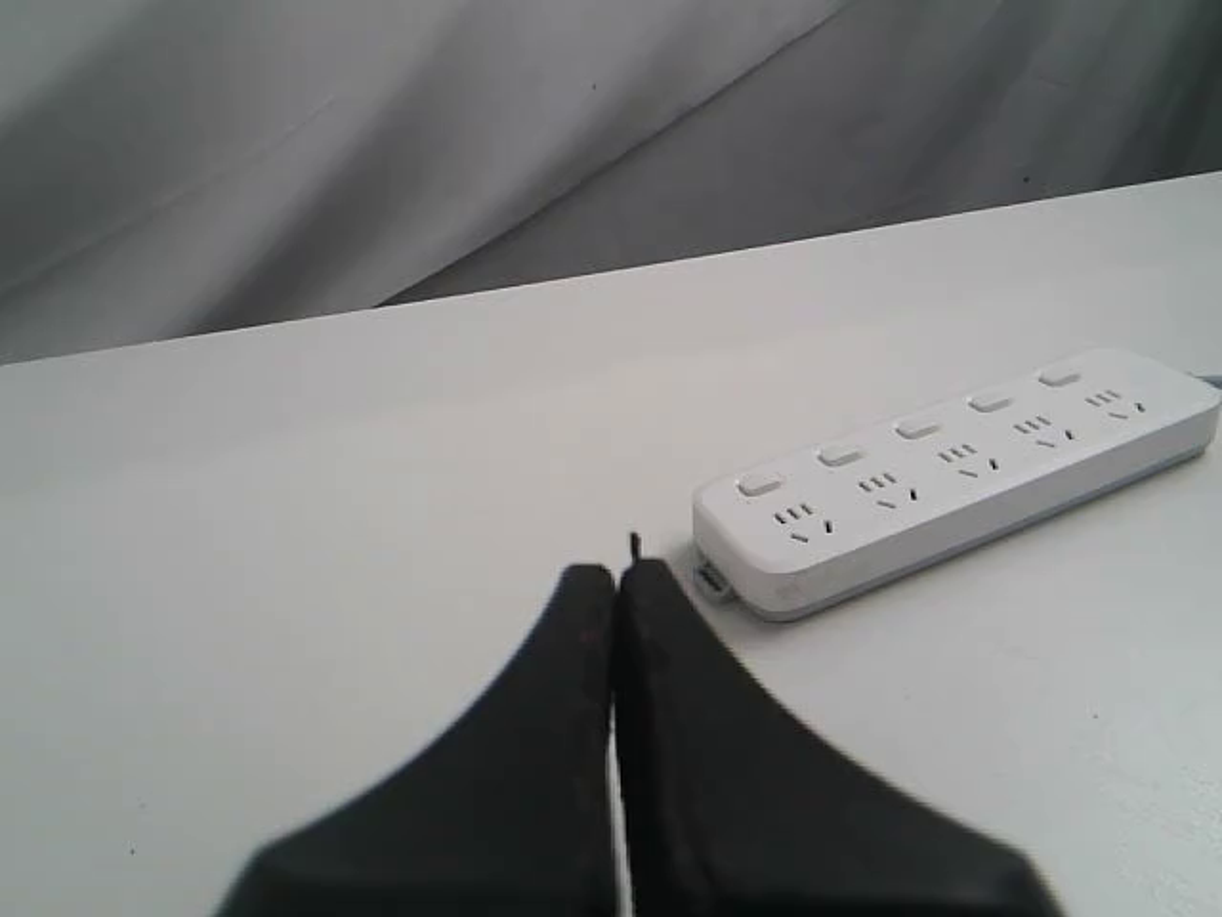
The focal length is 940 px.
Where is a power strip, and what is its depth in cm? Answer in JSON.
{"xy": [955, 476], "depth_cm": 38.9}
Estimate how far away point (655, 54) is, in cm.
96.2
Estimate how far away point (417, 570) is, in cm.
42.0
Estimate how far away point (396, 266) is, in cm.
97.3
